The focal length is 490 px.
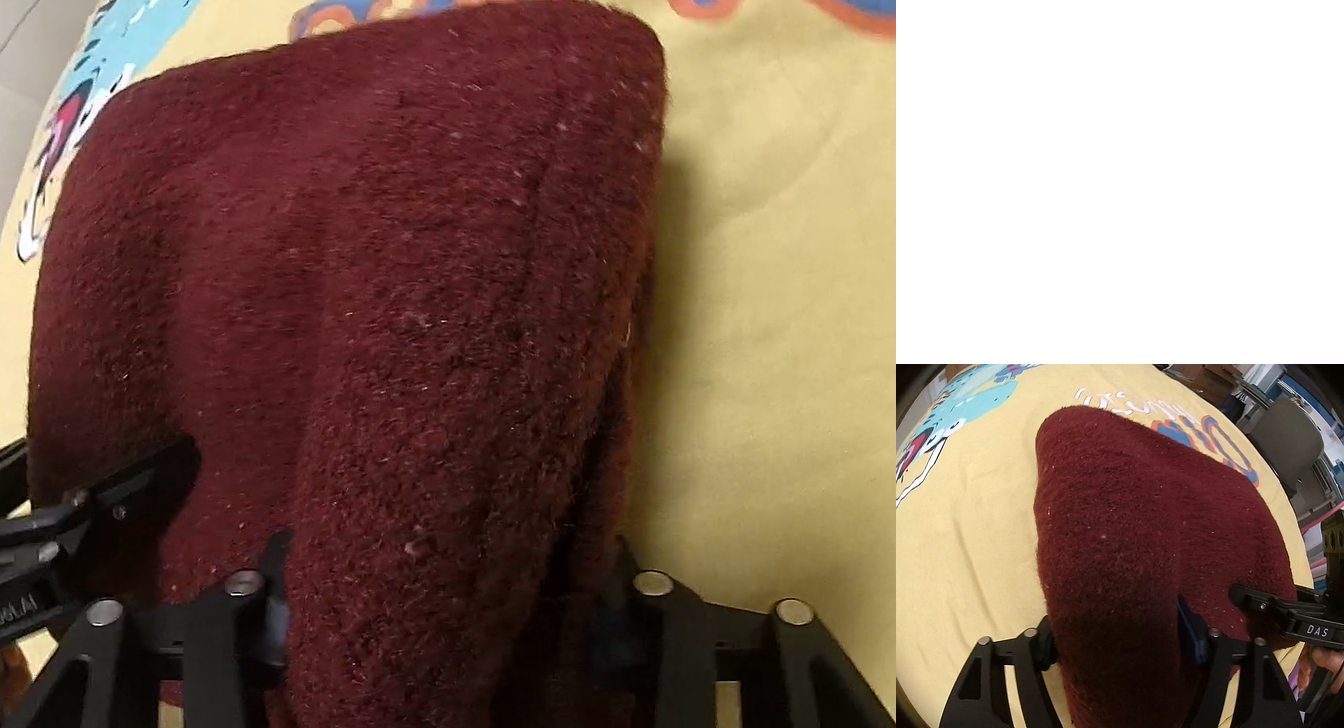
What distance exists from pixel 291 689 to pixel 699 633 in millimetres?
69

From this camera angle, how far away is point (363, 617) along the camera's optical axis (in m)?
0.069

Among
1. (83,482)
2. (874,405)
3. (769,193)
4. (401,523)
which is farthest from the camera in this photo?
(83,482)

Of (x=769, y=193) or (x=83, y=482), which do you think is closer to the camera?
(x=769, y=193)

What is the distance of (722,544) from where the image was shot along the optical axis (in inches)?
4.25

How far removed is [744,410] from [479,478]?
82mm

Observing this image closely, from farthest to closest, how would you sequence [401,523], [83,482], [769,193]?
[83,482]
[769,193]
[401,523]

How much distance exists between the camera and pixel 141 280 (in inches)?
5.66

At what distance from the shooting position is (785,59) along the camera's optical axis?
0.370 feet

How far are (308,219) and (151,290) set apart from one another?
6.8 cm

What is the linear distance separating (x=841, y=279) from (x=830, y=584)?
8.4 centimetres

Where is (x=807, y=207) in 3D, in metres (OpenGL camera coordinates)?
(0.104, 0.045, -0.109)

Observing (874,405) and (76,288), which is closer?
(874,405)

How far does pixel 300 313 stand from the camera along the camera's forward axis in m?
0.128

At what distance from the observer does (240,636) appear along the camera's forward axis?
0.221ft

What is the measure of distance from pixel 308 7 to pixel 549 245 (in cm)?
27.1

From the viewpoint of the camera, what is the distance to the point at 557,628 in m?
0.083

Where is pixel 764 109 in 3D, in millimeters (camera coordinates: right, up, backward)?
(100, 81, -117)

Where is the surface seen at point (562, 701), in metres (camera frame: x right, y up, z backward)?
(0.023, -0.069, -0.082)

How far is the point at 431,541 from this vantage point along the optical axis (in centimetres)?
7.2

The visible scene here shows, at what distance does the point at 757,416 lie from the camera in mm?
110

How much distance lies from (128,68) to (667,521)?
628mm

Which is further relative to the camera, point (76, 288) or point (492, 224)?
point (76, 288)
